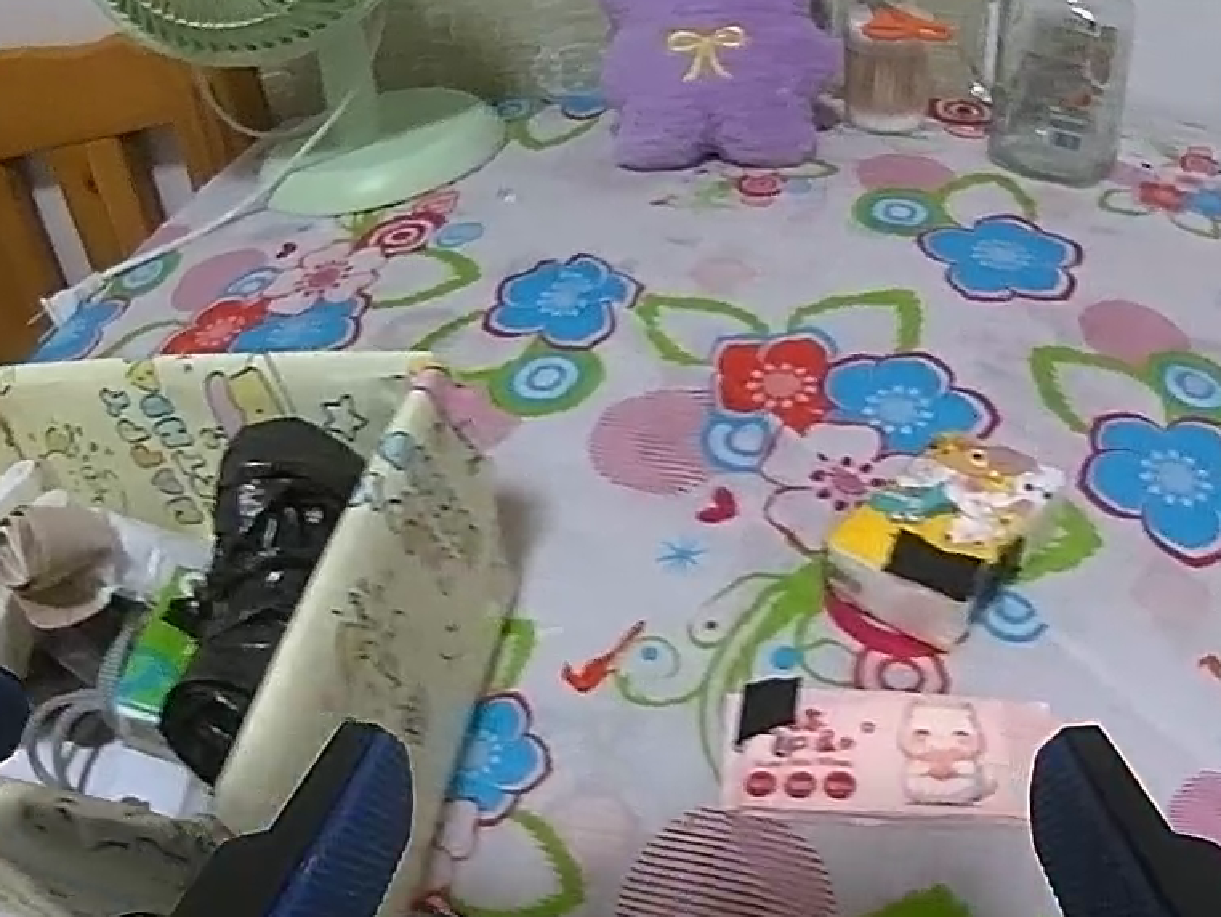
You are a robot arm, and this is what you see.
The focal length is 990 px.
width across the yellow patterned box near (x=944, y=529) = 2.1 inches.
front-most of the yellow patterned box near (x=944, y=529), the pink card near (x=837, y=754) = The pink card.
